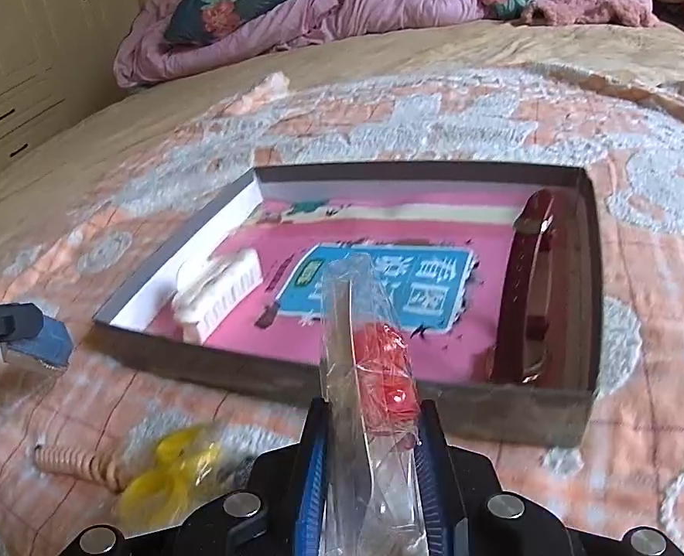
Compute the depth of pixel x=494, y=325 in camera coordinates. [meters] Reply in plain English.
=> Pixel x=494, y=325 lies at roughly 0.263 meters from the camera.
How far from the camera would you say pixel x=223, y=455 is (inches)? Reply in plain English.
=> Relative to the camera, pixel x=223, y=455 sits at a depth of 8.7 inches.
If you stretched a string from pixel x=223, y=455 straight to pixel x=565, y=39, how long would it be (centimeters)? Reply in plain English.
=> The distance separating pixel x=223, y=455 and pixel x=565, y=39 is roughly 116.9 centimeters.
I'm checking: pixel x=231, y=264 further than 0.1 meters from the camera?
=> Yes.
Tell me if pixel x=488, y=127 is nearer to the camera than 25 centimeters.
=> No.
